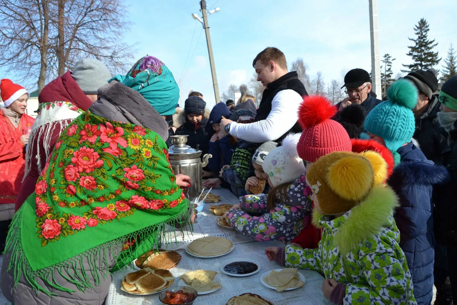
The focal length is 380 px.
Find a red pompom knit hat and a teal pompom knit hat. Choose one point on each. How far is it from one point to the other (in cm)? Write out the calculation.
Red pompom knit hat: at (320, 129), depth ≈ 161.2 cm
Teal pompom knit hat: at (394, 117), depth ≈ 166.8 cm
Difference in the image plane ≈ 34.4 cm
Depth difference = 166.8 - 161.2 = 5.6 cm
Distance = sqrt(difference in the image plane^2 + depth difference^2) = sqrt(34.4^2 + 5.6^2) = 34.9 cm
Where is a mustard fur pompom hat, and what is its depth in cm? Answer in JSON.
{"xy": [344, 180], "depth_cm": 121.1}
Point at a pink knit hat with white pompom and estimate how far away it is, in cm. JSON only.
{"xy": [284, 162], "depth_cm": 175.6}
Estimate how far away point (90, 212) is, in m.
1.361
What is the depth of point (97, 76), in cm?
191.2
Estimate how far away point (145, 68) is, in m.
1.534
